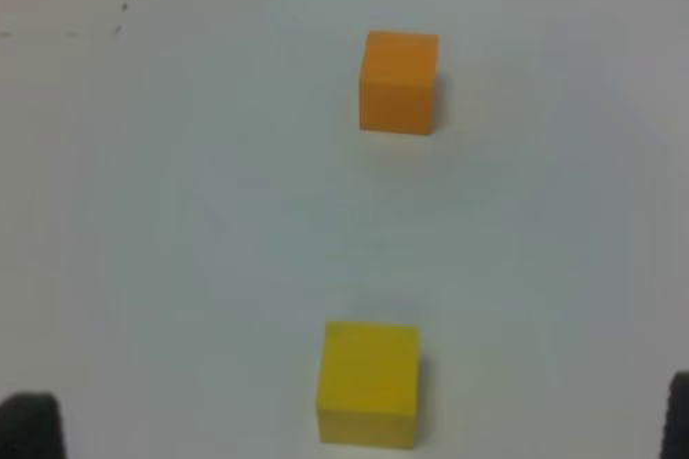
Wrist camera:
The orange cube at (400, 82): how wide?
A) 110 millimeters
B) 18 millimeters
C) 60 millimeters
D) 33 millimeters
D
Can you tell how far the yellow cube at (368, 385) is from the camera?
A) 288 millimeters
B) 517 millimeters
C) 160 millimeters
A
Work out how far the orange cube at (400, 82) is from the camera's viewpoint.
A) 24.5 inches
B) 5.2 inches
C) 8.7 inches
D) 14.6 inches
D
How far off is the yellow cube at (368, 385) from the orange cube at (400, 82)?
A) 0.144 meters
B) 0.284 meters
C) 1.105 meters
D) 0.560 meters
A
